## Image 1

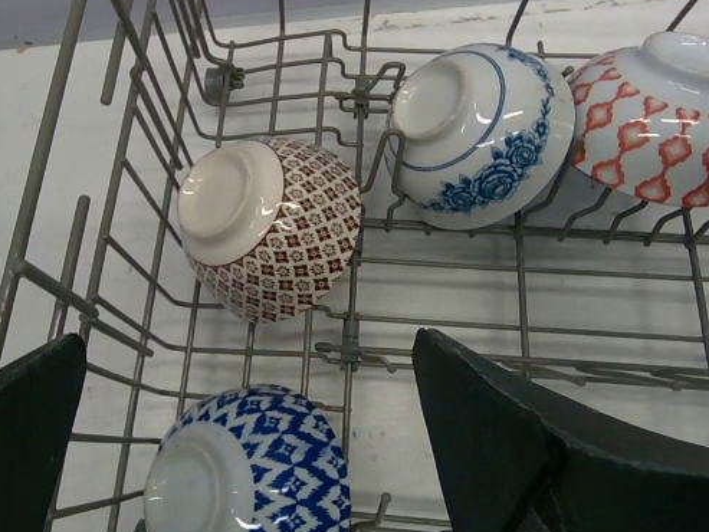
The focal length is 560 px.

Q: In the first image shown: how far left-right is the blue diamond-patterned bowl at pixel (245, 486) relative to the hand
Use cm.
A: left by 0.7 centimeters
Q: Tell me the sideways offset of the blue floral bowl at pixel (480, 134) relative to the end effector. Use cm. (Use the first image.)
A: right by 11.6 centimeters
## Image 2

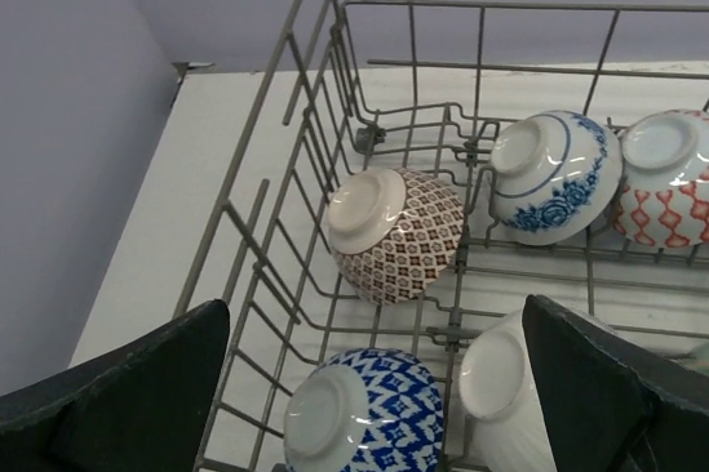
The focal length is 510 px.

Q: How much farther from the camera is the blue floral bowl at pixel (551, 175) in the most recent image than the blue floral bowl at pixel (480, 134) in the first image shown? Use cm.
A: 7.9 centimeters
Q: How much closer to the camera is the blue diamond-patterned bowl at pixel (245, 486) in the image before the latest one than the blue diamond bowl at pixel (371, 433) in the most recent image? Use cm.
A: 4.9 centimeters
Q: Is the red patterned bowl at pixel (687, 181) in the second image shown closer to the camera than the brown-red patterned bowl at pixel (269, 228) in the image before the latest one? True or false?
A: false
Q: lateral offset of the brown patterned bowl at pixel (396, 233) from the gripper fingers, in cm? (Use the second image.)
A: right by 0.4 centimeters
